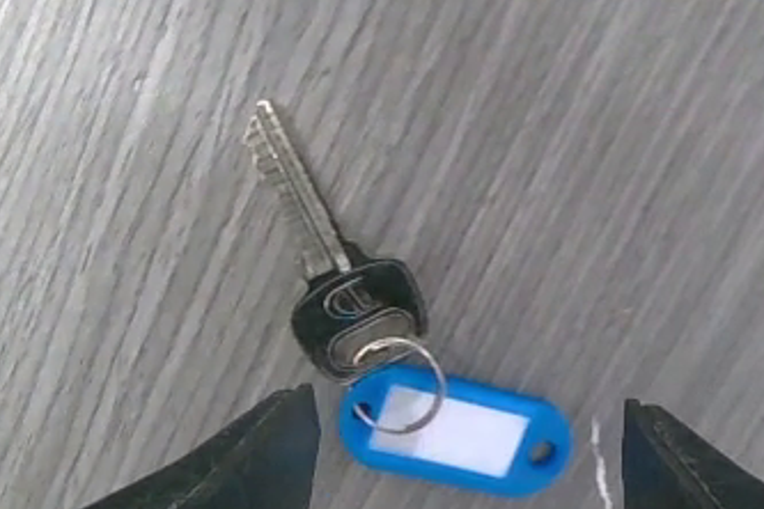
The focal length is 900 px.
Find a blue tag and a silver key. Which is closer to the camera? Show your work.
Blue tag: pixel (494, 441), depth ≈ 18.0 cm
Silver key: pixel (281, 166), depth ≈ 15.5 cm
Compare the depths: 15.5 < 18.0
Answer: silver key
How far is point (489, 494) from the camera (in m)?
0.18
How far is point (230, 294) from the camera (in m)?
0.16
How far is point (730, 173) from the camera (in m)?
0.18
